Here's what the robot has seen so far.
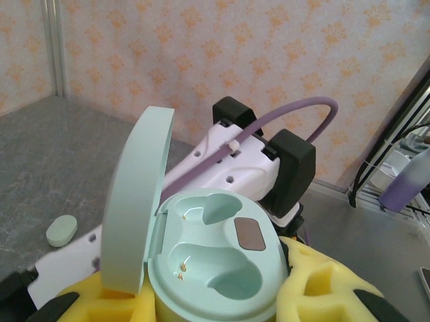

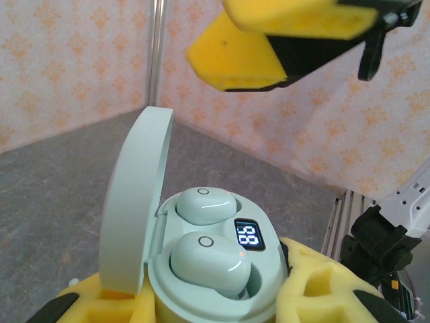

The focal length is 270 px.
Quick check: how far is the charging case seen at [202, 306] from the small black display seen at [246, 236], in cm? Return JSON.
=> {"answer_cm": 2.8}
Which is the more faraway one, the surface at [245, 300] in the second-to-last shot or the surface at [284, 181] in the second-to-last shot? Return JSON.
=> {"answer": "surface at [284, 181] in the second-to-last shot"}
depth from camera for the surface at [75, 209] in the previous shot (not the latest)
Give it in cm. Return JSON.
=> {"answer_cm": 54.8}
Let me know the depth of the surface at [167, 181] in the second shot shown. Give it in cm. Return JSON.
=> {"answer_cm": 63.1}
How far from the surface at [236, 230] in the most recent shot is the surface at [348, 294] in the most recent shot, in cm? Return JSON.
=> {"answer_cm": 3.5}
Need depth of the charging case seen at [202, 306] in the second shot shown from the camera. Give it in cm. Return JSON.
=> {"answer_cm": 5.9}
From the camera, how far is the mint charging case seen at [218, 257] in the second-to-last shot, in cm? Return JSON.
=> {"answer_cm": 7.6}
